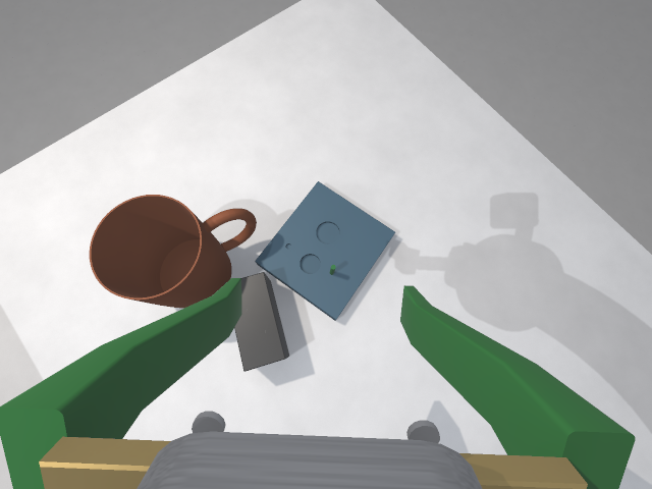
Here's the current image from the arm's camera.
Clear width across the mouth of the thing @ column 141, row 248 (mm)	80 millimeters
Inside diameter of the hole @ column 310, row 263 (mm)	21 millimeters
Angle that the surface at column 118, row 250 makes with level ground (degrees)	89 deg
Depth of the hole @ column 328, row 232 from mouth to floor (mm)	4 millimeters
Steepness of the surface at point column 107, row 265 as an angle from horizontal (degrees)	90 deg
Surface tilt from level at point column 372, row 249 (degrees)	0 deg
